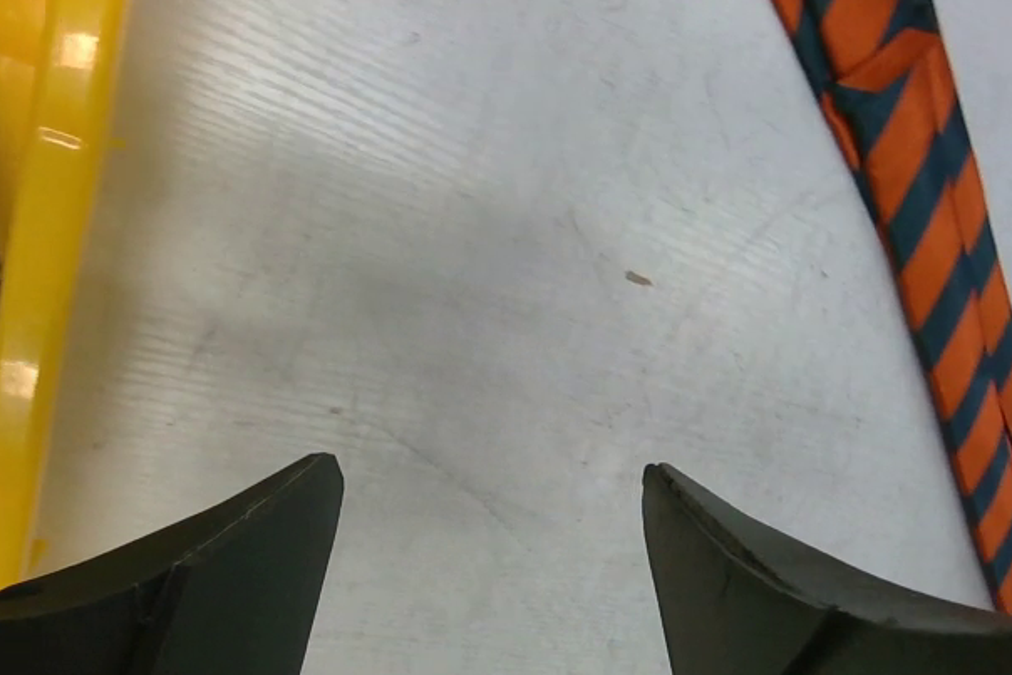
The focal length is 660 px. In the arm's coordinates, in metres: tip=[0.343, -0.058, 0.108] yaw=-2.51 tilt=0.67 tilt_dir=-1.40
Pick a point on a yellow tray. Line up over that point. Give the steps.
Yellow tray: pixel (62, 144)
Going straight down, the gripper lands at: (411, 370)
Error right in the image ≈ -0.083 m
Error up in the image ≈ 0.072 m
Image right, in the arm's axes = (cos(yaw), sin(yaw)) = (cos(-2.51), sin(-2.51)) = (-0.807, -0.590)
Image up, in the arm's axes = (-sin(yaw), cos(yaw)) = (0.590, -0.807)
Move = error right × image right + error up × image up = -0.083 × (-0.807, -0.590) + 0.072 × (0.590, -0.807) = (0.109, -0.009) m
Goal = tip + move = (0.343, -0.058) + (0.109, -0.009) = (0.452, -0.067) m
Distance to move = √(0.109² + (-0.009)²) = 0.109 m
Already lined up (within 0.02 m)? 0.109 ≥ 0.02, so no
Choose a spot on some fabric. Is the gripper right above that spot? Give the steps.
Fabric: pixel (870, 49)
Going straight down, the gripper lands at: (411, 370)
Error right in the image ≈ 0.173 m
Error up in the image ≈ 0.115 m
Image right, in the arm's axes = (cos(yaw), sin(yaw)) = (cos(-2.51), sin(-2.51)) = (-0.807, -0.590)
Image up, in the arm's axes = (-sin(yaw), cos(yaw)) = (0.590, -0.807)
Move = error right × image right + error up × image up = 0.173 × (-0.807, -0.590) + 0.115 × (0.590, -0.807) = (-0.072, -0.195) m
Goal = tip + move = (0.343, -0.058) + (-0.072, -0.195) = (0.271, -0.253) m
Distance to move = √((-0.072)² + (-0.195)²) = 0.208 m
Lined up (within 0.02 m)? 0.208 ≥ 0.02, so no
